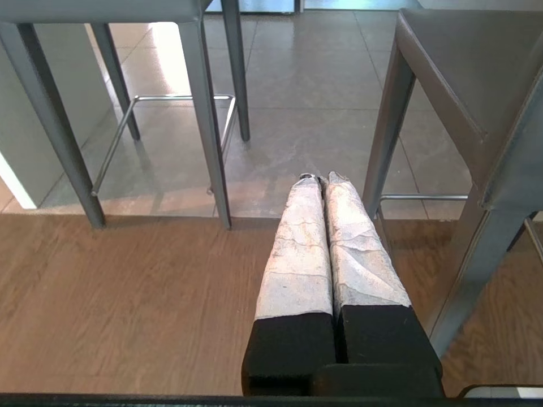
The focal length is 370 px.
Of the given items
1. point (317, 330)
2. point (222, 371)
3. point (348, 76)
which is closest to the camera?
point (317, 330)

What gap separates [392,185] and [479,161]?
2.755 ft

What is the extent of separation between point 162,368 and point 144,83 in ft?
4.26

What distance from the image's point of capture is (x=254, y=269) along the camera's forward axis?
3.014 feet

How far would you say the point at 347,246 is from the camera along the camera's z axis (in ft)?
0.33

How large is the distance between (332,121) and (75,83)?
2.986 feet

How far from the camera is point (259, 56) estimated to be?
6.023ft

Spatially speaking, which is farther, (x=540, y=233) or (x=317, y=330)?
(x=540, y=233)

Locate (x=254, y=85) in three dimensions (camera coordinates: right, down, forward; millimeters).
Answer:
(-73, -523, 1625)

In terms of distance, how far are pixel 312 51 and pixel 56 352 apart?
1.68m

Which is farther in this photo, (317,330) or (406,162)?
(406,162)

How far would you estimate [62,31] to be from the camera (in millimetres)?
1189

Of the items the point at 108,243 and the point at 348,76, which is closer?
the point at 108,243

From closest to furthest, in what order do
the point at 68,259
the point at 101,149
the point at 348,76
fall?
the point at 68,259
the point at 101,149
the point at 348,76

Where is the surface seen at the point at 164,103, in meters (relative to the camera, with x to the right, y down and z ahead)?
(-0.432, -0.407, 1.516)

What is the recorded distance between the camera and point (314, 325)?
0.264 feet

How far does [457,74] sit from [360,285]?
1.288 ft

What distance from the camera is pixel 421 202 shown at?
3.509ft

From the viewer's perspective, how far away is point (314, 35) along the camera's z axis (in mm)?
2023

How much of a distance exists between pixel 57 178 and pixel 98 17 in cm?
68.6

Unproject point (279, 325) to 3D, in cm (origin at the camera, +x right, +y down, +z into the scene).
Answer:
(0.2, 2.7, 8.1)

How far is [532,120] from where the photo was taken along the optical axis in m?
0.24

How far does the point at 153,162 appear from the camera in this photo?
4.049 ft
